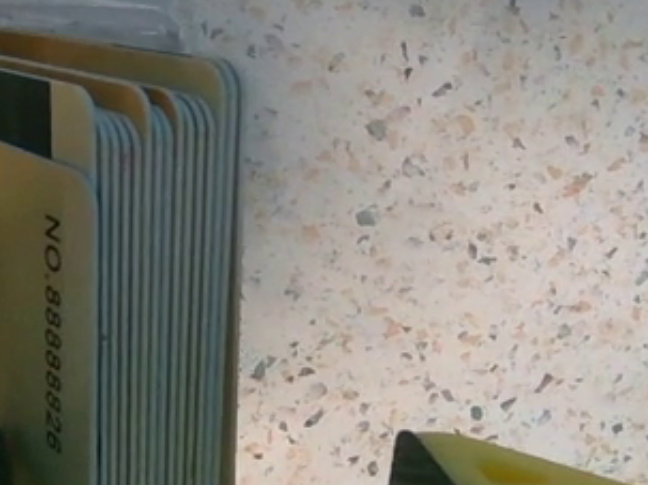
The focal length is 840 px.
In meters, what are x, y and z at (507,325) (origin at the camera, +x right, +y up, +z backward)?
(0.037, -0.017, -0.181)

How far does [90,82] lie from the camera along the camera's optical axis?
2.89 inches

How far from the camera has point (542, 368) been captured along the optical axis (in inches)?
7.35

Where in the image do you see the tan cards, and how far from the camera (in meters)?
(37, 283), 0.077 meters

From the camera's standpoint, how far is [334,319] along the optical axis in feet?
0.56

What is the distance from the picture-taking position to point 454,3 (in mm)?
156

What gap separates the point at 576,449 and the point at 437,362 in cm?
4.0

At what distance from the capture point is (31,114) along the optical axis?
73mm

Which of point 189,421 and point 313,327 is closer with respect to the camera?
point 189,421

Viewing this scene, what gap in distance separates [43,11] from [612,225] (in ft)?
0.39

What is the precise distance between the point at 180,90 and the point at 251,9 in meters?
0.08

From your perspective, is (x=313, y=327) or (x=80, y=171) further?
(x=313, y=327)

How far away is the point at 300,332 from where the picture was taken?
169 mm

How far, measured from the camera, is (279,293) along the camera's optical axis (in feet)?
0.54

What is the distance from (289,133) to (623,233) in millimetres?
74

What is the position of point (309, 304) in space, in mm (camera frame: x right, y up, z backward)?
(-3, -12, -168)

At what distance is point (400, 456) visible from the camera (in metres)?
0.10

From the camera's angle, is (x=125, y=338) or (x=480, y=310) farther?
(x=480, y=310)
